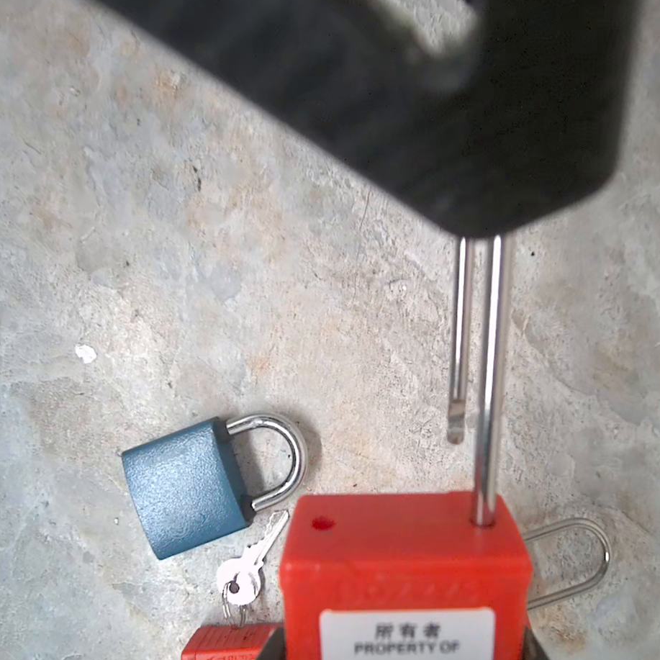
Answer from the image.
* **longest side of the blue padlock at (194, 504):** 7 cm
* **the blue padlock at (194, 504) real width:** 4 cm
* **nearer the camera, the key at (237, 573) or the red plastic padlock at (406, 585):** the red plastic padlock
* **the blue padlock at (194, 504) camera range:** 19 cm
